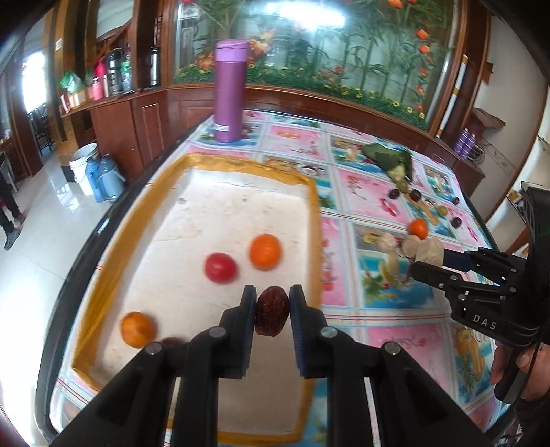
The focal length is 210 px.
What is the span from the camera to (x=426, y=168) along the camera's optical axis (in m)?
0.46

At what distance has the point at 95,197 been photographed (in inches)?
47.34

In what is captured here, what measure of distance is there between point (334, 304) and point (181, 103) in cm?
139.0

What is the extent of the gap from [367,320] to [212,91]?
132.2 cm

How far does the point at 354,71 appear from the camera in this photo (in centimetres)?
90.5

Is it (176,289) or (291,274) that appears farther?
(291,274)

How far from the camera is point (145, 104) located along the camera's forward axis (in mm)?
939

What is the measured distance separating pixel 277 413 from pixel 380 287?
0.580ft

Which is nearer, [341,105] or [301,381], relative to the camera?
[301,381]

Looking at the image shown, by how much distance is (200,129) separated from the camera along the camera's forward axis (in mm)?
409

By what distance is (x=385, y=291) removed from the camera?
219 mm

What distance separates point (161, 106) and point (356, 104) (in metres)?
1.22

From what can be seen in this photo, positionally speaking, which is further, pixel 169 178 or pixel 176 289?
pixel 169 178

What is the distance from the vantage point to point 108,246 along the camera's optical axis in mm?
203

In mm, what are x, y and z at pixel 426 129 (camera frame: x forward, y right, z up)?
(1029, 1067, 742)

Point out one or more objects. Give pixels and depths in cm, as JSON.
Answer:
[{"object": "yellow-rimmed tray", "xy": [311, 192], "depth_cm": 26.0}, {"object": "dark red date", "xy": [272, 315], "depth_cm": 10.9}]

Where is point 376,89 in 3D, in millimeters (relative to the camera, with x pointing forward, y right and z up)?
(962, 654, 925)

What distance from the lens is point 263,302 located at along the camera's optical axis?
11.2 cm
